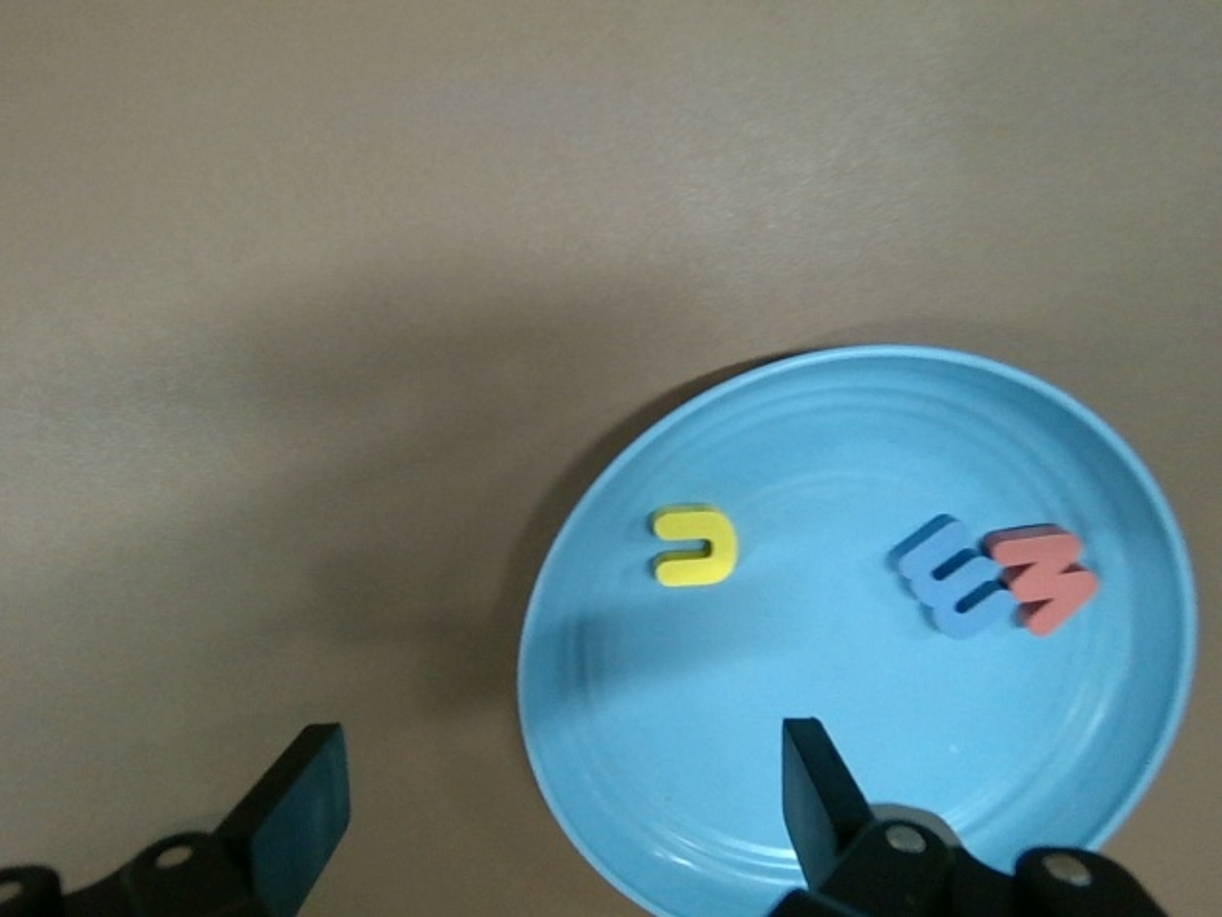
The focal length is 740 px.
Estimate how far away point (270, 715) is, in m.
0.240
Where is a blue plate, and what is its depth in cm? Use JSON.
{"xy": [655, 688], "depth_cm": 23.7}
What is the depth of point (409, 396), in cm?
21.8
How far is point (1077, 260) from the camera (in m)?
0.213
